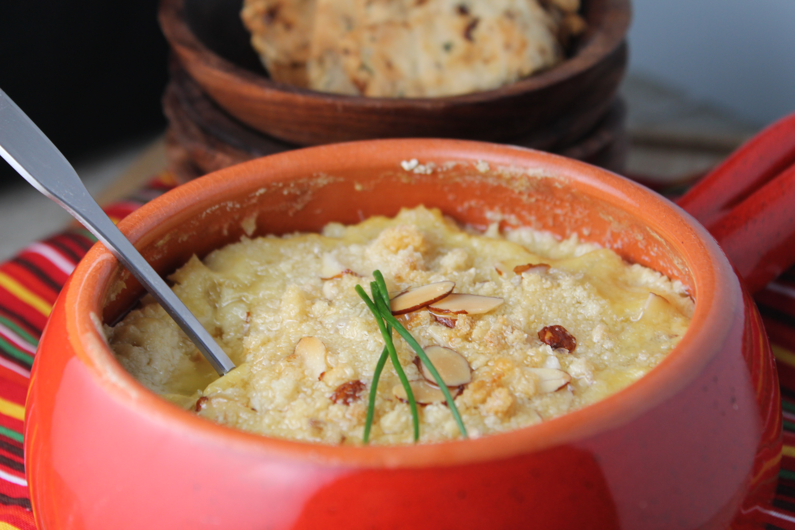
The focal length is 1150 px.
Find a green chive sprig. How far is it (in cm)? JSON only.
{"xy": [391, 353], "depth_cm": 25.1}
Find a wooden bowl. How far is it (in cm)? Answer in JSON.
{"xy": [246, 144], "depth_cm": 38.3}
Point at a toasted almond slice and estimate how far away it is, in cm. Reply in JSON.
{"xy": [465, 304], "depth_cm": 27.4}
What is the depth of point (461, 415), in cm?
24.4
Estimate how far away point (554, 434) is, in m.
0.22
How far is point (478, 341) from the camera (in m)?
0.27
